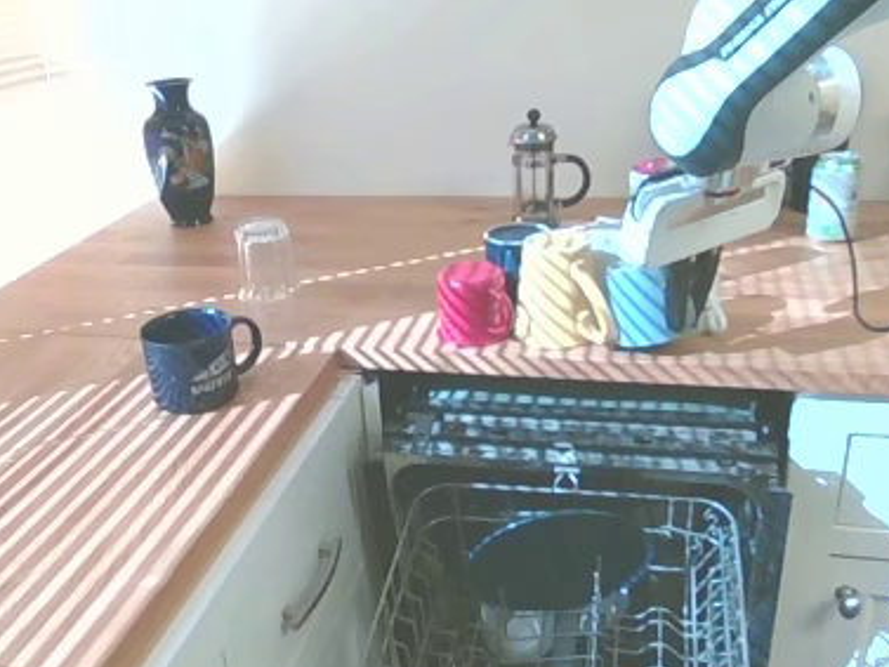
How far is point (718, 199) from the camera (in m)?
0.906
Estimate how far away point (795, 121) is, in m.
0.754
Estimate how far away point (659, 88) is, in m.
0.774
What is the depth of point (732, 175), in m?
0.881
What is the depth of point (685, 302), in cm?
98.4
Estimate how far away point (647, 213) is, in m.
0.883
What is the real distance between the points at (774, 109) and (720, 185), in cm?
14.7
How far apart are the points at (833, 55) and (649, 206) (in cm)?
19.8
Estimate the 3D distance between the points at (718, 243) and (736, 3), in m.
0.247
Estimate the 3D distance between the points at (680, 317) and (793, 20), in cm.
40.7
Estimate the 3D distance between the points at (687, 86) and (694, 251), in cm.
23.8
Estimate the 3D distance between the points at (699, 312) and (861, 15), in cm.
42.4
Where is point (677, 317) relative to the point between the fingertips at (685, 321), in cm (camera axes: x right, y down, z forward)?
-1.0, -0.5, -0.7
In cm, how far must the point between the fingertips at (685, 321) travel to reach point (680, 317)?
1.5
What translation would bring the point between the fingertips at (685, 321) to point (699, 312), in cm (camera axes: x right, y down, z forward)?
1.1, -1.0, -1.3
